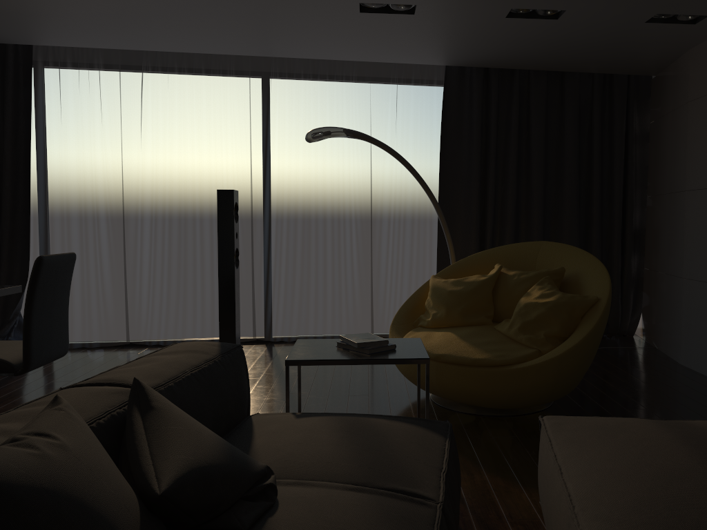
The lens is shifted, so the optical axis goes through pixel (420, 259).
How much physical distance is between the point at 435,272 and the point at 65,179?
11.0 ft

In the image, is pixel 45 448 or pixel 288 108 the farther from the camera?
pixel 288 108

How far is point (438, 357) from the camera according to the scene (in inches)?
139

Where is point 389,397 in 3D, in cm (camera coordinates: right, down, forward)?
(-20, 90, 394)

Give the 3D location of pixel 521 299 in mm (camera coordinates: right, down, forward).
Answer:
(624, 248, 3741)

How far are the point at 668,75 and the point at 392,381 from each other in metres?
3.53

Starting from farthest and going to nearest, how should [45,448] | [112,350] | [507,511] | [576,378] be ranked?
[112,350]
[576,378]
[507,511]
[45,448]

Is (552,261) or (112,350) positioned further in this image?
(112,350)

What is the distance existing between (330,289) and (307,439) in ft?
12.7

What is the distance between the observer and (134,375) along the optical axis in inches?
70.6

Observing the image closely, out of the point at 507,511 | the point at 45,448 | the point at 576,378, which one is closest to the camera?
the point at 45,448

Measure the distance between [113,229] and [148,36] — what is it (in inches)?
69.1

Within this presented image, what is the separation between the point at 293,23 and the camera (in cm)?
420

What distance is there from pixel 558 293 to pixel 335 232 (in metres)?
2.69

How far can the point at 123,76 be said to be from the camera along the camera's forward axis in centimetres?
530

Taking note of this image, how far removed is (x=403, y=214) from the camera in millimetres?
5849

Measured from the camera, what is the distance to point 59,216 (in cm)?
529

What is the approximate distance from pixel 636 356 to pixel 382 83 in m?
3.35

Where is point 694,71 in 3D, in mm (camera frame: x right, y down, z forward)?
(2118, -1449, 4692)

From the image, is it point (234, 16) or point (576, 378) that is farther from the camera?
point (234, 16)

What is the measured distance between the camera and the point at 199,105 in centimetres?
538

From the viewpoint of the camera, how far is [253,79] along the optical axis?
5.50 metres

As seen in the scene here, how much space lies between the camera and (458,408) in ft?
12.0
